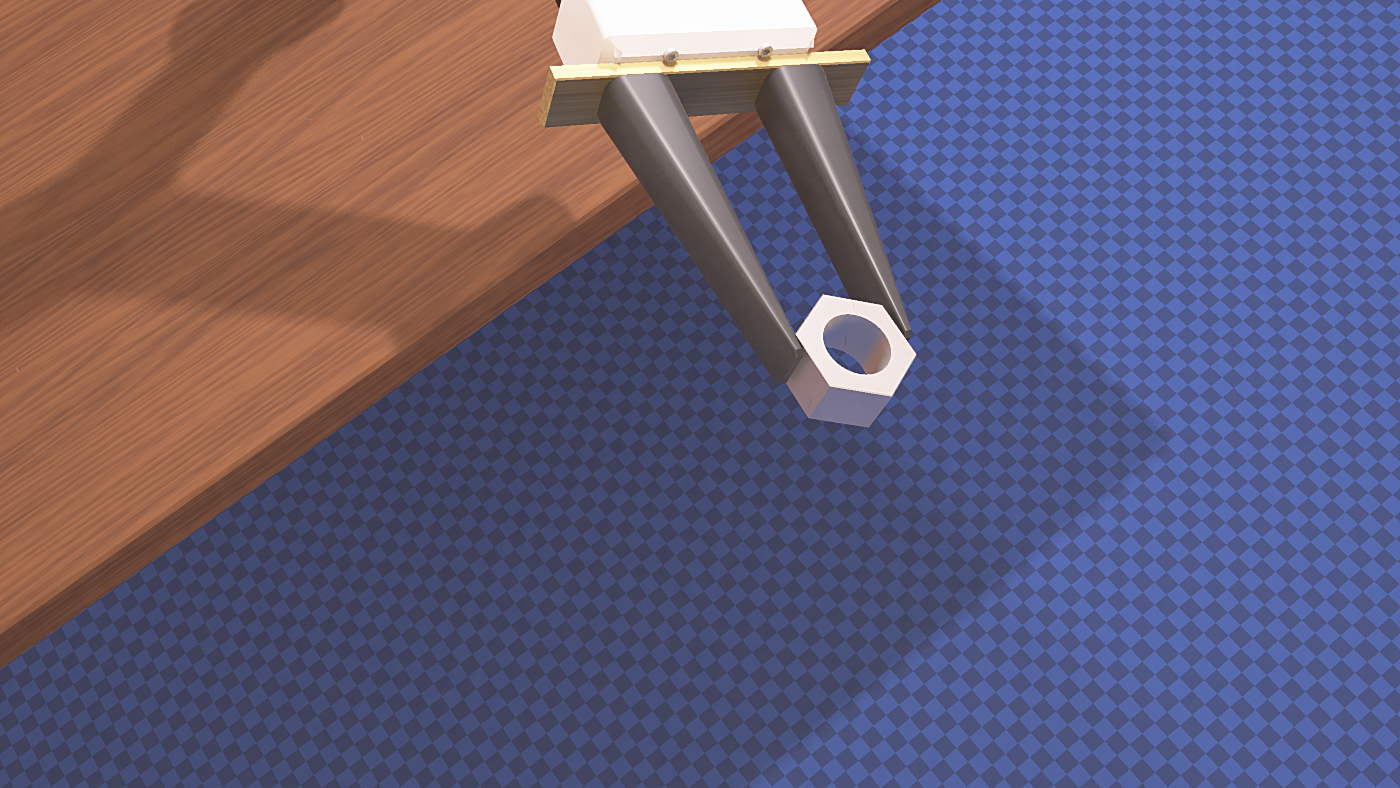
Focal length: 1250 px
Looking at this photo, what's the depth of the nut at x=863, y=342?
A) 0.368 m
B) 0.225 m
A

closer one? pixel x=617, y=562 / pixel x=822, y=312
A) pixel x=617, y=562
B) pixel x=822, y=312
B

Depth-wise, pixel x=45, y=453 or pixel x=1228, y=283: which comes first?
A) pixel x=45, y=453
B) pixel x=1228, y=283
A

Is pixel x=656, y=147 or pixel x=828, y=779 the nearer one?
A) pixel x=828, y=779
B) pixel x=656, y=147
B

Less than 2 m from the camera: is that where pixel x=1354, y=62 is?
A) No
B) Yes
B

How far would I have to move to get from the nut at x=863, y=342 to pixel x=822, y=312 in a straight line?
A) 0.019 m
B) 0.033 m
A

